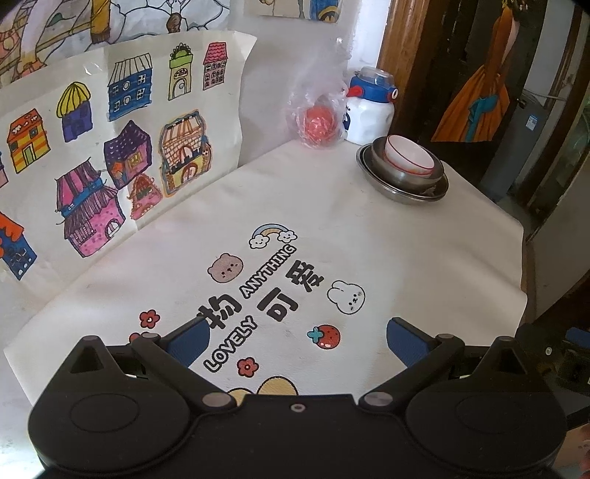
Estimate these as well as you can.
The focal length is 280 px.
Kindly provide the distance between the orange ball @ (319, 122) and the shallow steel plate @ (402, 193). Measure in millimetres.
Roughly 191 mm.
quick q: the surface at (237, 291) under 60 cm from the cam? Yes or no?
Yes.
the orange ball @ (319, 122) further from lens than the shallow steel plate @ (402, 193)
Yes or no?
Yes.
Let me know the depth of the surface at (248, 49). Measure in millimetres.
Roughly 267 mm.
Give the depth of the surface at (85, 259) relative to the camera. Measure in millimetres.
Roughly 248 mm.
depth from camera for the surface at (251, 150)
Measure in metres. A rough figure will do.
Roughly 0.42 m.
